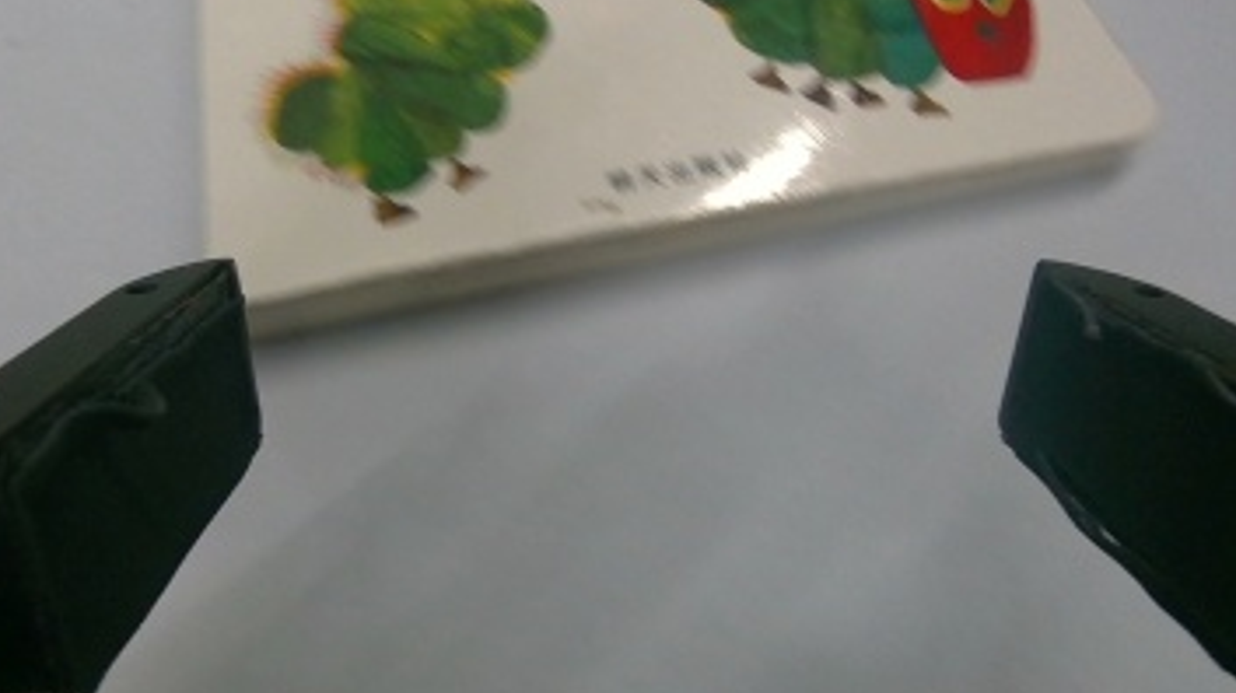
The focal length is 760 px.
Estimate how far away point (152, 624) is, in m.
0.12
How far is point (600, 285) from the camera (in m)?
0.14
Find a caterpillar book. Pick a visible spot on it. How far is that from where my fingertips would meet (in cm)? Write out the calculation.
Where the fingertips would meet: at (649, 307), depth ~ 11.2 cm
Caterpillar book: at (610, 68), depth ~ 14.7 cm
Forward = object depth - fingertip depth = 14.7 - 11.2 = 3.5 cm
Right of the fingertips ~ -0.4 cm
Down from the fingertips ~ -4.6 cm
Distance = sqrt(forward**2 + right**2 + down**2) = sqrt(3.5**2 + (-0.4)**2 + (-4.6)**2) = 5.8 cm
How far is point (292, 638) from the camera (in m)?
0.12
